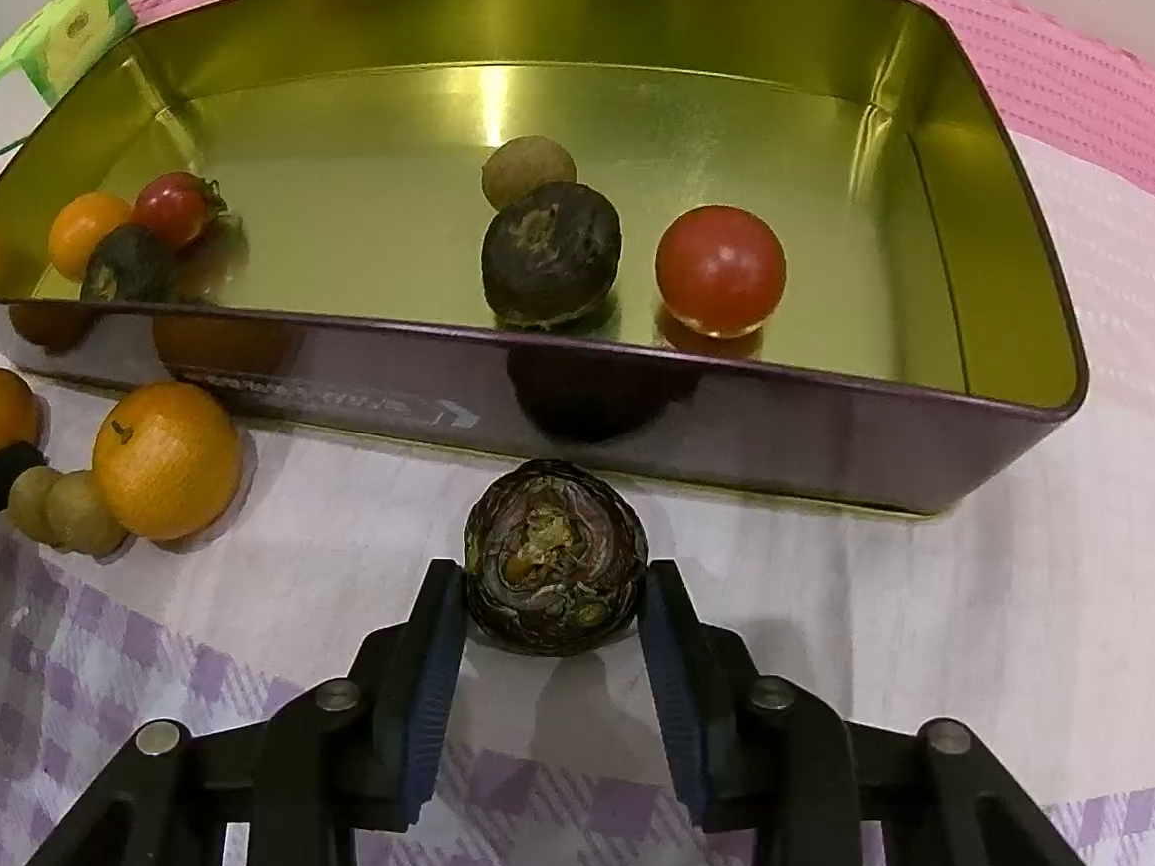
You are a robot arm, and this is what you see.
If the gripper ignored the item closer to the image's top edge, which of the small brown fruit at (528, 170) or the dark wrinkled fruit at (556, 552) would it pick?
the dark wrinkled fruit

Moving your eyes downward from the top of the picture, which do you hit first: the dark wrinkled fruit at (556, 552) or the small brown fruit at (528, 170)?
the small brown fruit

